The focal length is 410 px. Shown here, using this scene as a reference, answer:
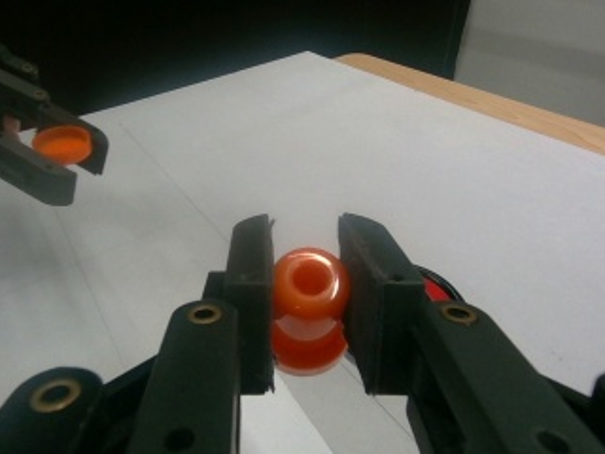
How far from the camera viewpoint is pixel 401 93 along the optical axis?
46.5 centimetres

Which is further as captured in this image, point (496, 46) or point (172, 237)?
point (496, 46)

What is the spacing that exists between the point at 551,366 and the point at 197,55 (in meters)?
0.67

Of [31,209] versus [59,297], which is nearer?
[59,297]

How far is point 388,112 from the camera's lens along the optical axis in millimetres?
430

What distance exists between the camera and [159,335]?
221 millimetres

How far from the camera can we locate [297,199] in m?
0.32

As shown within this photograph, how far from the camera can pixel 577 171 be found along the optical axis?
33.9 centimetres

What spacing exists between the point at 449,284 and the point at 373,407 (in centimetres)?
8.0

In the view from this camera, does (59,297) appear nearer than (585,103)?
Yes

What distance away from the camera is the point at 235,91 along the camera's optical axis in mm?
479

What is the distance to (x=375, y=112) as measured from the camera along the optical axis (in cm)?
43.1

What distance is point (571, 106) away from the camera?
146.6cm

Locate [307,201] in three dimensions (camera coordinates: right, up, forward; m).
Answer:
(0.003, 0.019, 0.316)

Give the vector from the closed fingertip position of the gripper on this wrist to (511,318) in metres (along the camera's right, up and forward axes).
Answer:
(0.112, -0.043, 0.117)

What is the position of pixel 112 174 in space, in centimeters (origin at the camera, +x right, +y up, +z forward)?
(-16.7, 4.6, 34.9)

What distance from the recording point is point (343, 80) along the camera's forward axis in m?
0.50

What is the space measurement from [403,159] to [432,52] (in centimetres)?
115.1

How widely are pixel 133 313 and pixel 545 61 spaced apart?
1640 mm

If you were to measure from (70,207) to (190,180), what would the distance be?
3.81 inches

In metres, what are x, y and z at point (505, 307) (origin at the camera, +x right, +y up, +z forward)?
(0.112, -0.044, 0.236)

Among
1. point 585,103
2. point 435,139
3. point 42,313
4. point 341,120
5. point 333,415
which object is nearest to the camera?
point 333,415

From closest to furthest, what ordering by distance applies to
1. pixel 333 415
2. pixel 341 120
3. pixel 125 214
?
1. pixel 333 415
2. pixel 125 214
3. pixel 341 120

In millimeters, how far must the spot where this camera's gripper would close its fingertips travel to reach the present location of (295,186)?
222

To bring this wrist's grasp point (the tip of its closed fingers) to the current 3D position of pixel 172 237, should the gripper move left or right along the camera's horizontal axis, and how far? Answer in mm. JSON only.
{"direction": "left", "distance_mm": 92}

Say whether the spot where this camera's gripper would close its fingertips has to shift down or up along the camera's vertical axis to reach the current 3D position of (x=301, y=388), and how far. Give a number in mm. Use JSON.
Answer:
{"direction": "down", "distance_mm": 71}

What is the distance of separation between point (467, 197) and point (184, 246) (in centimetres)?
21.0
